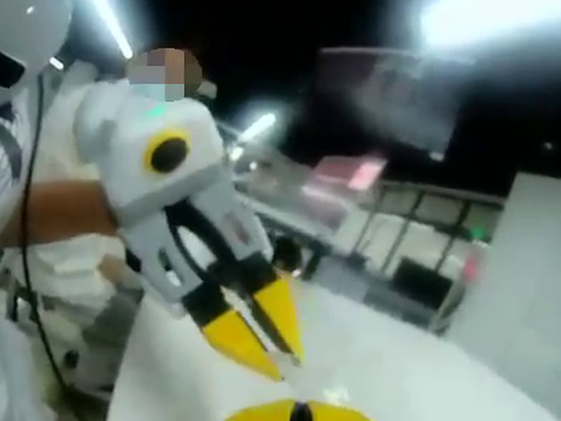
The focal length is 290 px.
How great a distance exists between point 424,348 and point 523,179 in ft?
9.403

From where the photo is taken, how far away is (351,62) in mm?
883

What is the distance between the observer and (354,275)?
2374mm

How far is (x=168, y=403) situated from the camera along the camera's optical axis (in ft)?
0.449

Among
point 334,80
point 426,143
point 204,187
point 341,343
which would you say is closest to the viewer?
point 204,187

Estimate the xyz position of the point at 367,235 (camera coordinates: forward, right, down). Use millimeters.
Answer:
(4799, 1487, 408)

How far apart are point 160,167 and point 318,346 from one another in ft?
1.005

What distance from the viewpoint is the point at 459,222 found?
3.536 m

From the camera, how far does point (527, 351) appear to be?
158.6 cm

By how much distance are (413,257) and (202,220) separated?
4.291 meters

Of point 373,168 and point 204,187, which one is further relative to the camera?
point 373,168

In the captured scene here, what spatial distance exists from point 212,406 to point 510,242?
3.033 m

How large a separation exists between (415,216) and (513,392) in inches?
153.51

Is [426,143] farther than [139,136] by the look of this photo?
Yes

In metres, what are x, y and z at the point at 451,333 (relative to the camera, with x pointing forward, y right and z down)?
(2.255, 1.654, 1.115)

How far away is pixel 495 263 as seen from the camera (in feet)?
7.256

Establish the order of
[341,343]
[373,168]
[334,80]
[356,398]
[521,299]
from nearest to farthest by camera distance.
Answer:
[356,398]
[341,343]
[373,168]
[334,80]
[521,299]

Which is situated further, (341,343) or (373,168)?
(373,168)

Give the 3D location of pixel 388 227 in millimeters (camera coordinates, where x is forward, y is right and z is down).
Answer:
(4544, 1764, 242)

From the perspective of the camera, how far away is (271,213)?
651 mm

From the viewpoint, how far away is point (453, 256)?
3.392 m

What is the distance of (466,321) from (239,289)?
286.2 cm

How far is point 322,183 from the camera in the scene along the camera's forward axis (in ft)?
3.003
